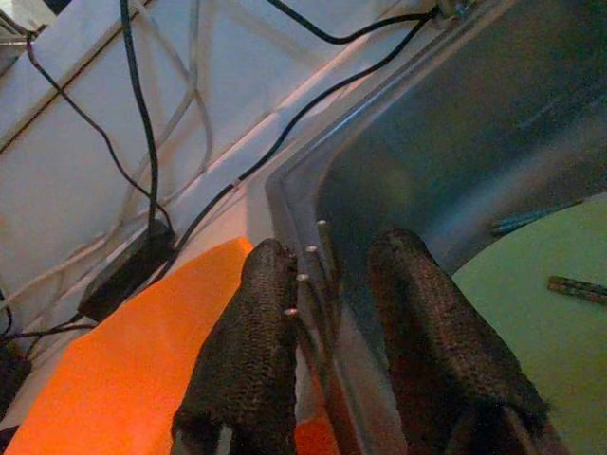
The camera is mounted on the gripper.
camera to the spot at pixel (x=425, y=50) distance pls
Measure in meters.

0.374 meters.

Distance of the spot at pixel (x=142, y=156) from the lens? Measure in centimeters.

42.8 centimeters.

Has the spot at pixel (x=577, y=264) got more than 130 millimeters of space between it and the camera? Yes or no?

Yes.

